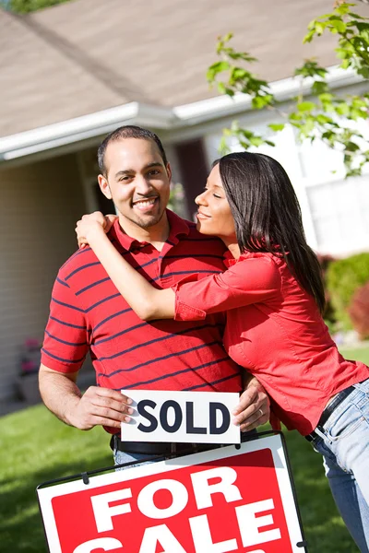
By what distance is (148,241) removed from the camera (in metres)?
3.35

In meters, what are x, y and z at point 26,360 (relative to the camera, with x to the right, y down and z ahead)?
(-2.37, 1.27, 13.06)

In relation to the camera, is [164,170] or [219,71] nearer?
[164,170]

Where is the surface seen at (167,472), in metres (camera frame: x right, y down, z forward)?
(-0.06, 0.68, 3.04)

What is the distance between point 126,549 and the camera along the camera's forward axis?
3.00 metres

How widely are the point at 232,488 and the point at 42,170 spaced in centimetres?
1234

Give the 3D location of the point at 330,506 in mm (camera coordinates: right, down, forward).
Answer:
(1004, 1580, 5980)

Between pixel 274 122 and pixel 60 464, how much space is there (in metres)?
6.50

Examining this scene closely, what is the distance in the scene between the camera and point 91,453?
8164 millimetres

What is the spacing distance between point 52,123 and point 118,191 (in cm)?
916

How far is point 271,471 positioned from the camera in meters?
3.07

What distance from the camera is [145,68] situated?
14188 millimetres

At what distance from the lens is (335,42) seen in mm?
12383

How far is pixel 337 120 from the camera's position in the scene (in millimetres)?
12570

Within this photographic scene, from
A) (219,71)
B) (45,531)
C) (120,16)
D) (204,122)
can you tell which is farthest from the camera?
(120,16)

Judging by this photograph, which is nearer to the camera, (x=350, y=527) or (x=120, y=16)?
(x=350, y=527)

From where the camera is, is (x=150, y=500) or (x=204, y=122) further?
(x=204, y=122)

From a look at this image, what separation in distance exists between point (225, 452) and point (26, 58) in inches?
497

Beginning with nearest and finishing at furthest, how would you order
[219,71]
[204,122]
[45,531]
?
[45,531] < [219,71] < [204,122]

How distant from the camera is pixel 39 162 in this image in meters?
14.9

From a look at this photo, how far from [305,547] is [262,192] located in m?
1.26

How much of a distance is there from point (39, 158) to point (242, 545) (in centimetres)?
1009

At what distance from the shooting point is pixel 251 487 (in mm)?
3059
